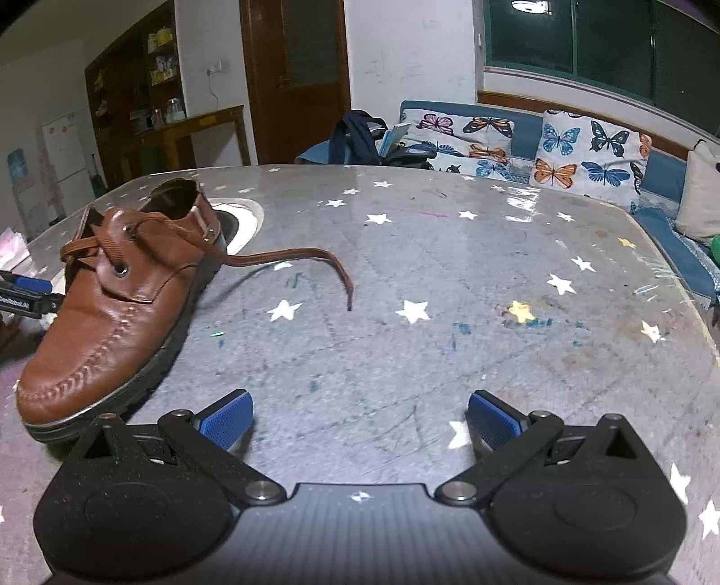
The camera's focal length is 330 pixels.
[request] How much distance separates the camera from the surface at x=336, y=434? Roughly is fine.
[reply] 0.15 m
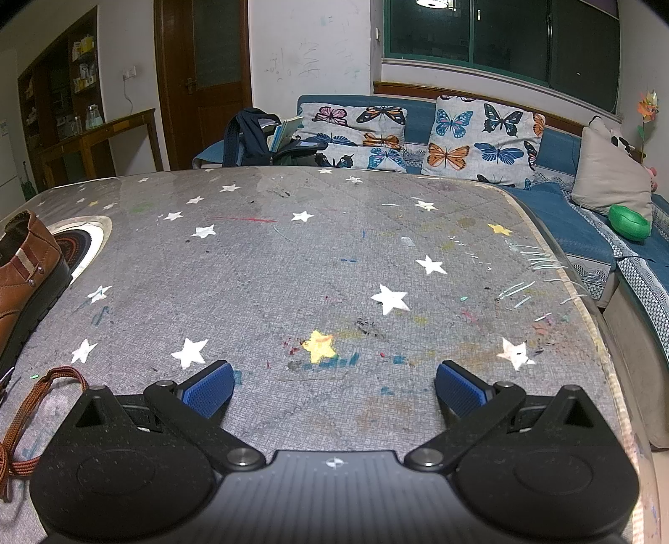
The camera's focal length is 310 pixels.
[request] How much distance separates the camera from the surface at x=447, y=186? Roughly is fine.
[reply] 0.38 m
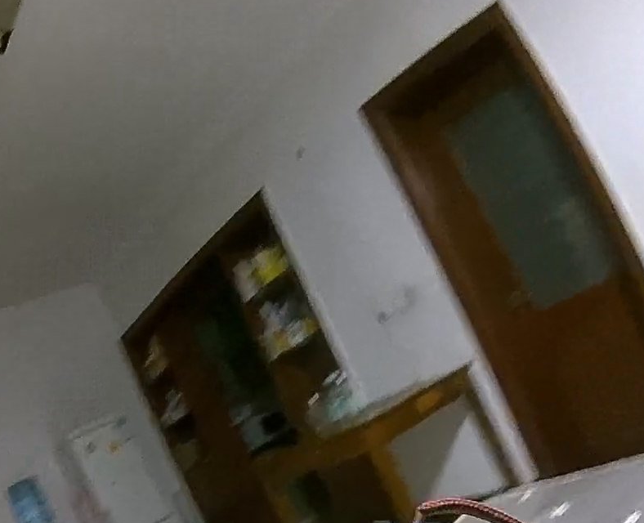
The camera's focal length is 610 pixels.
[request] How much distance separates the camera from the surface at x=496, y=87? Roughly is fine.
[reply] 2.55 m
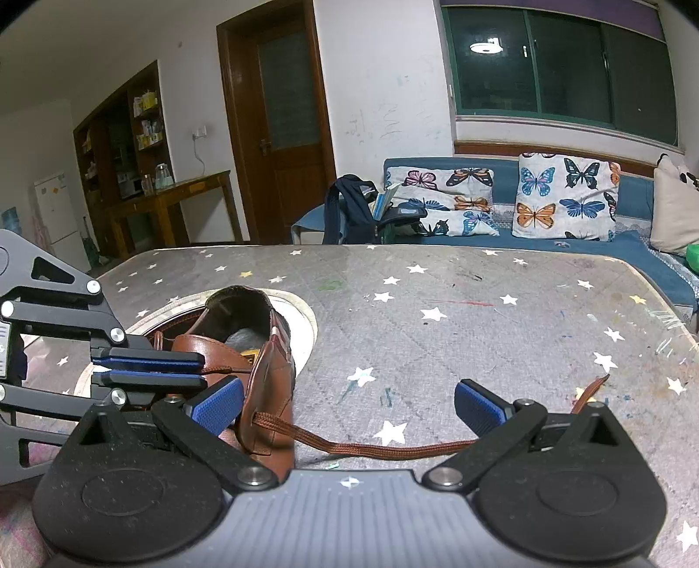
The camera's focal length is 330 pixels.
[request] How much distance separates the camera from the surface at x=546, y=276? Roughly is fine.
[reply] 0.39 m
